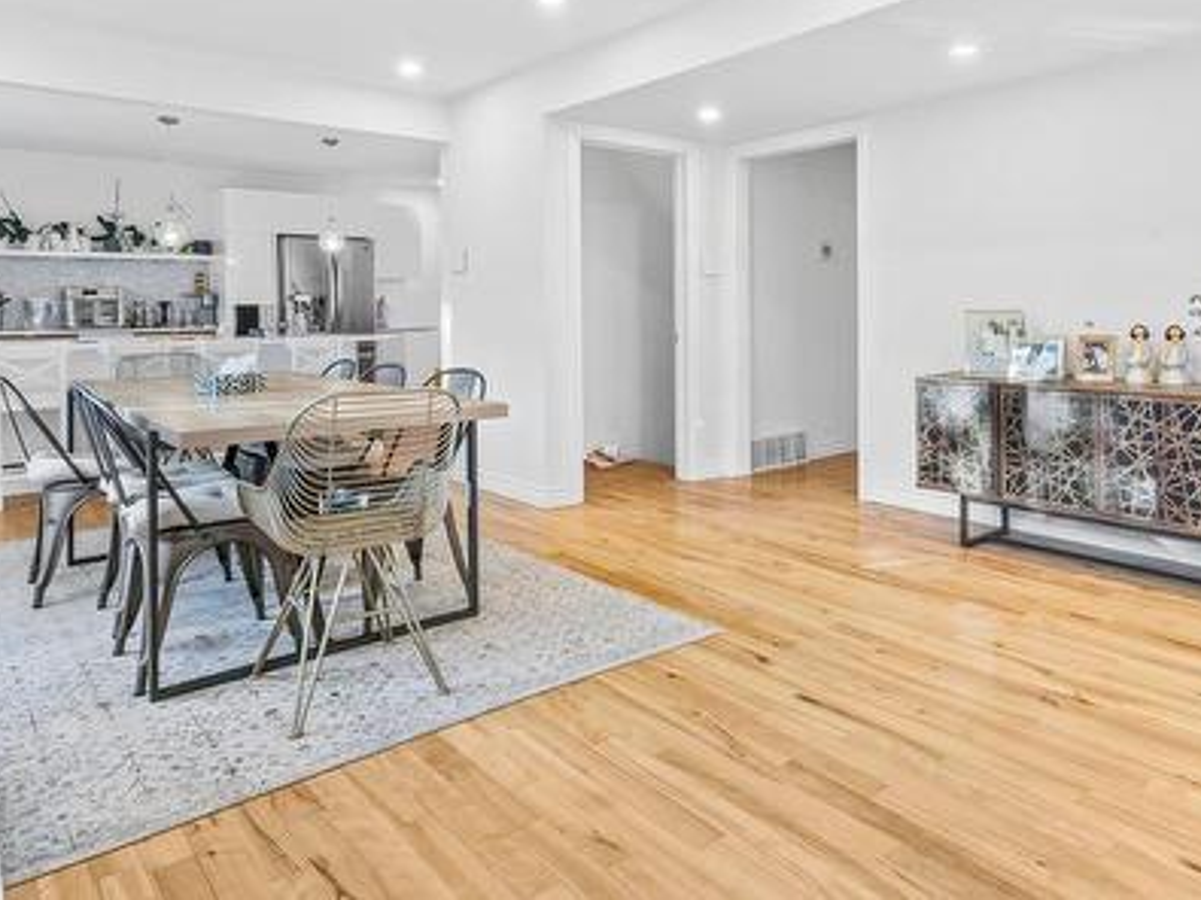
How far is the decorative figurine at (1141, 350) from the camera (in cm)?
385.2
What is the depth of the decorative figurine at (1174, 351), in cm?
375.0
